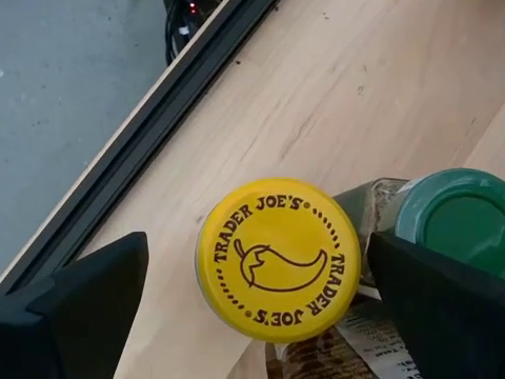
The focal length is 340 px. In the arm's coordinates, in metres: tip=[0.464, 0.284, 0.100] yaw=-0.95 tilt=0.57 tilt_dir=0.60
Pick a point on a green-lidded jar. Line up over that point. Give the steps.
Green-lidded jar: at (467, 220)
Going straight down, the gripper lands at: (257, 252)
Gap right in the image ≈ 0.058 m
Gap up in the image ≈ 0.008 m
Image right, in the arm's axes = (cos(yaw), sin(yaw)) = (cos(-0.95), sin(-0.95)) = (0.582, -0.813)
Image up, in the arm's axes = (-sin(yaw), cos(yaw)) = (0.813, 0.582)
Move = gap right × image right + gap up × image up = 0.058 × (0.582, -0.813) + 0.008 × (0.813, 0.582) = (0.040, -0.042) m
Goal = tip + move = (0.464, 0.284) + (0.040, -0.042) = (0.504, 0.242) m
Length of the move = √(0.040² + (-0.042)²) = 0.058 m
Already lined up (within 0.02 m)? 0.058 ≥ 0.02, so no
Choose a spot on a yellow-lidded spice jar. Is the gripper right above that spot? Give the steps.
Yellow-lidded spice jar: at (278, 259)
Going straight down, the gripper lands at: (257, 252)
Gap right in the image ≈ 0.004 m
Gap up in the image ≈ -0.003 m
Image right, in the arm's axes = (cos(yaw), sin(yaw)) = (cos(-0.95), sin(-0.95)) = (0.582, -0.813)
Image up, in the arm's axes = (-sin(yaw), cos(yaw)) = (0.813, 0.582)
Move = gap right × image right + gap up × image up = 0.004 × (0.582, -0.813) + (-0.003) × (0.813, 0.582) = (0.000, -0.005) m
Goal = tip + move = (0.464, 0.284) + (0.000, -0.005) = (0.464, 0.279) m
Length of the move = √(0.000² + (-0.005)²) = 0.005 m
Lined up (within 0.02 m)? 0.005 < 0.02, so yes
